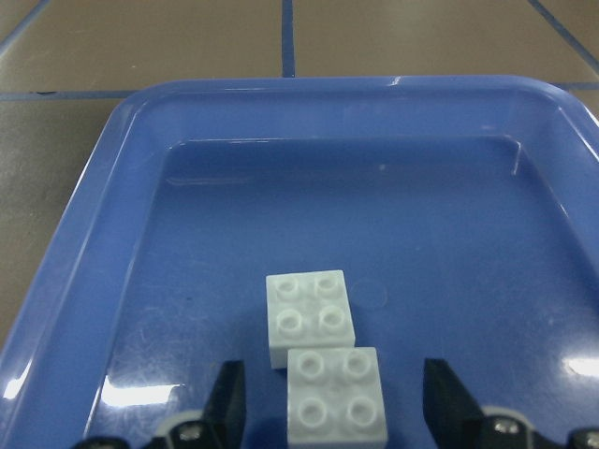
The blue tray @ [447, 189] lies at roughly 240 mm from the camera.
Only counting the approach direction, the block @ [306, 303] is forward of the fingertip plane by 11 mm.
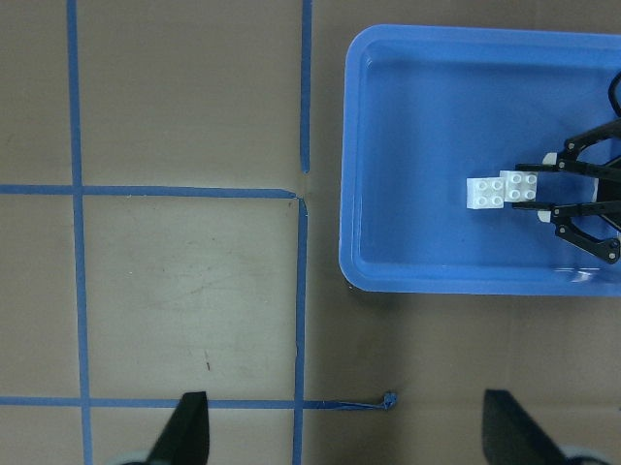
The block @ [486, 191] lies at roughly 464 mm from the camera.
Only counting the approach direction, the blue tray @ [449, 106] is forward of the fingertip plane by 334 mm.
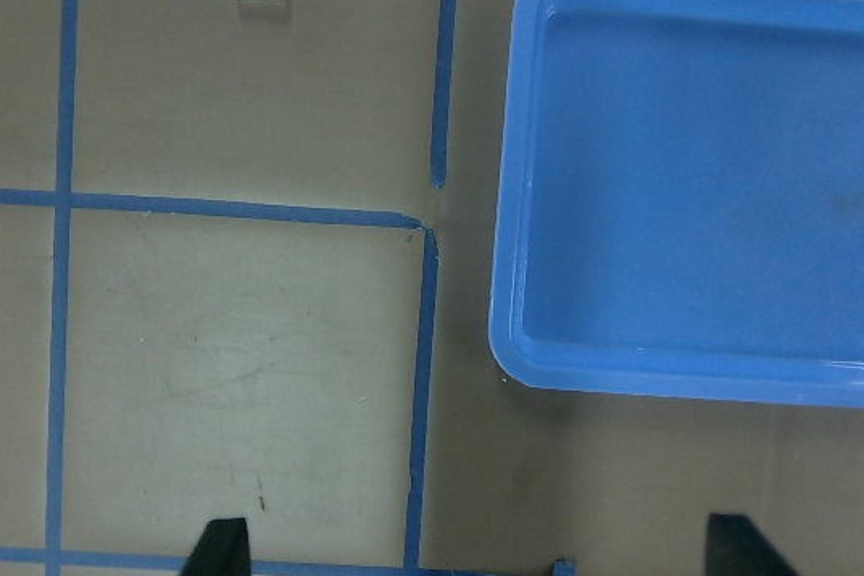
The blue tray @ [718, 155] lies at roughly 488 mm from the camera.
